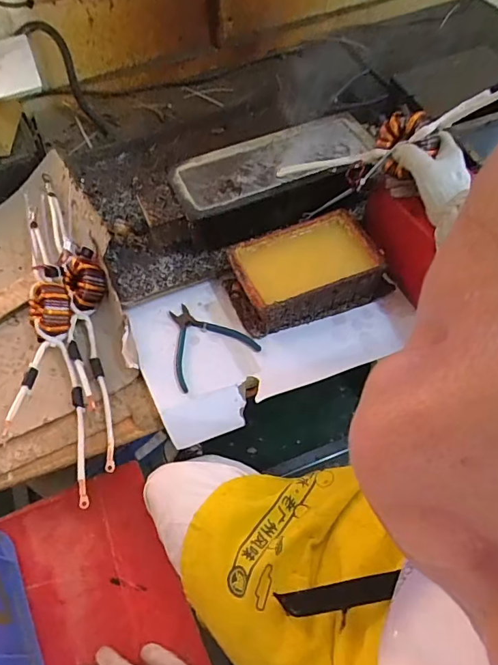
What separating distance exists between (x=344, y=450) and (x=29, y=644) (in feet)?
2.961

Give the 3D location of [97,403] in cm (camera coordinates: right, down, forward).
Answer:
(-21.4, 10.2, 67.0)

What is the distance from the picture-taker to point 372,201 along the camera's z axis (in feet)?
2.591

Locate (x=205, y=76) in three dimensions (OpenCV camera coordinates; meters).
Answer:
(-0.098, -0.570, 1.132)

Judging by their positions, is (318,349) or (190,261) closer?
(318,349)

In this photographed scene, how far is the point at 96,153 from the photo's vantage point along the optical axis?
3.200 feet

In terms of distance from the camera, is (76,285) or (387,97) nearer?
(76,285)

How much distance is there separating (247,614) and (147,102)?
1.037 meters

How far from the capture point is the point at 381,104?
0.988 meters

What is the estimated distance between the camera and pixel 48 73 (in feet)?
3.468

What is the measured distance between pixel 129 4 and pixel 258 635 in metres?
1.180

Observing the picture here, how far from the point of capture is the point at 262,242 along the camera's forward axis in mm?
738

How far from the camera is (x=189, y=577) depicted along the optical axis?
52.7cm

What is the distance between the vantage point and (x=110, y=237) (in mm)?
788

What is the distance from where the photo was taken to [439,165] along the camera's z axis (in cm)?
63.0

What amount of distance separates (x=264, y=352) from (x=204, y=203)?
257mm

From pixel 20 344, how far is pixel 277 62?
2.866ft

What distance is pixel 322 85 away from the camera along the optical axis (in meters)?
1.106

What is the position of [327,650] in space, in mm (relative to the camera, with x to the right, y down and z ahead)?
(78, 312, 448)

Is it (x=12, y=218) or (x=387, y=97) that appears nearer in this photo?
(x=12, y=218)

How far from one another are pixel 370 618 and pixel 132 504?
0.339 metres

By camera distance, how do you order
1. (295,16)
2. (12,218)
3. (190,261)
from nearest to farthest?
(190,261), (12,218), (295,16)

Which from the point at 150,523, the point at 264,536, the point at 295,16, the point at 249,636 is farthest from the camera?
the point at 295,16
